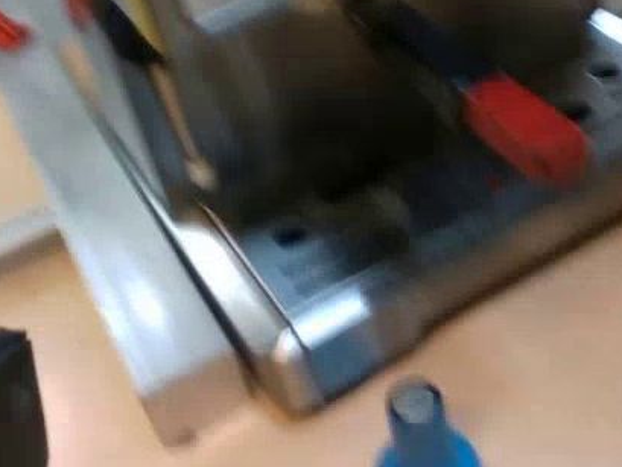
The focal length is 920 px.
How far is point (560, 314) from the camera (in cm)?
50.7
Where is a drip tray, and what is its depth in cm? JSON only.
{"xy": [495, 210], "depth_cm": 49.7}
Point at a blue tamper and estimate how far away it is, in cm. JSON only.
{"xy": [429, 460], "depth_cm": 41.1}
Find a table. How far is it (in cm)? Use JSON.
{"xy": [615, 308], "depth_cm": 50.4}
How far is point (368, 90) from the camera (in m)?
0.56
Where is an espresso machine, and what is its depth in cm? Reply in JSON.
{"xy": [280, 64], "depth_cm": 51.7}
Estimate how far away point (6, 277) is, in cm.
60.1
